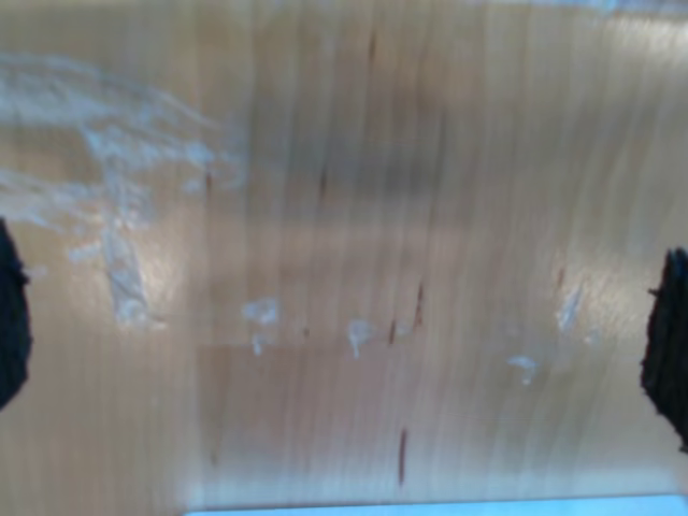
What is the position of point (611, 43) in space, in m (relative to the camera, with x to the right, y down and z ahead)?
(0.051, -0.042, 0.130)

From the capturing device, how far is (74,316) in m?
0.150

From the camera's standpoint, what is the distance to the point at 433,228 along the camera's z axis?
0.146 meters

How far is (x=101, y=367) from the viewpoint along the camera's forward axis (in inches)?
6.15

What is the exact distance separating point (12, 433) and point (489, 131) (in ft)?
0.446

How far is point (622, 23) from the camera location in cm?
12.9

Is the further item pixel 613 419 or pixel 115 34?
pixel 613 419

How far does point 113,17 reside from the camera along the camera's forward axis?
12.3 cm

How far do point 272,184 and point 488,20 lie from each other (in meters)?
0.054

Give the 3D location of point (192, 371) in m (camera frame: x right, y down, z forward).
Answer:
(-0.038, 0.028, 0.159)

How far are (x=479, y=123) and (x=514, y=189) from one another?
18 millimetres

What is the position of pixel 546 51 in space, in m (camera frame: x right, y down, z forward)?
(0.038, -0.040, 0.130)

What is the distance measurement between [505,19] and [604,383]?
9.6cm

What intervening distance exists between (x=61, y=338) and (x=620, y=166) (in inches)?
5.16

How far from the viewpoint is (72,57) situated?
125mm

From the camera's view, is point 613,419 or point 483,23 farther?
point 613,419

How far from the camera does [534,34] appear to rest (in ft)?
0.420

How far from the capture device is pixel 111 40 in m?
0.124

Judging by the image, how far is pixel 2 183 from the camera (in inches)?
5.32

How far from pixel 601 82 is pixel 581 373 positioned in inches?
2.91
